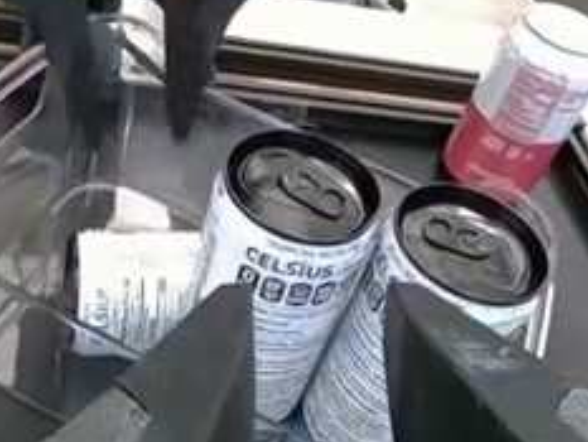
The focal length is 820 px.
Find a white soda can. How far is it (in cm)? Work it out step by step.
Position in the image: (291, 213)
Edges: (205, 235), (343, 303)
Apparent size = √((343 - 205)² + (303 - 235)²) = 154 px
Physical size ≈ 4.6 cm
Distance from the camera = focal length · physical size / apparent size = 820 · 4.6 / 154 = 24.5 cm
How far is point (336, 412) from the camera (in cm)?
27.5
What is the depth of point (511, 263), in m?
0.235
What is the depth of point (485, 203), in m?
0.255
